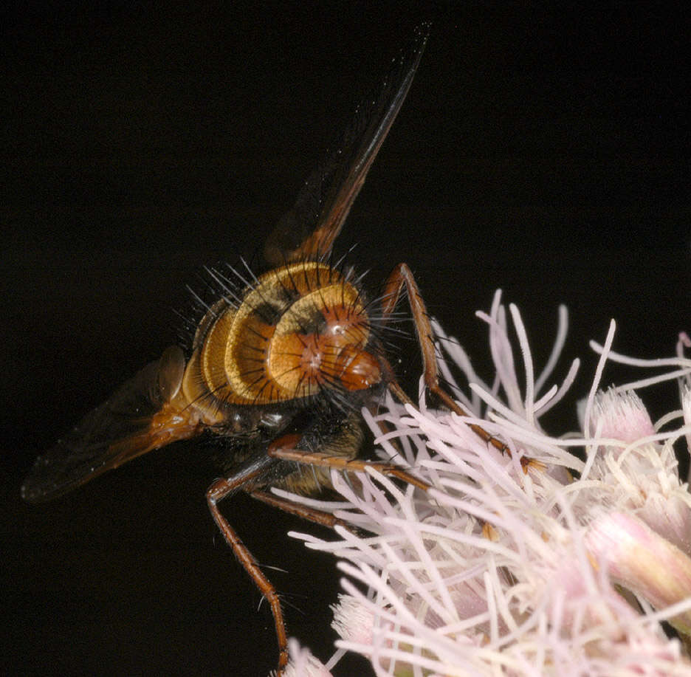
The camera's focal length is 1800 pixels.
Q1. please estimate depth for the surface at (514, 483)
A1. 5.4 cm

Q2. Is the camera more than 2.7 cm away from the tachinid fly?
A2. yes

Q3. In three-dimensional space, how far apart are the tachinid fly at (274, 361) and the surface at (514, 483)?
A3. 0.8 cm

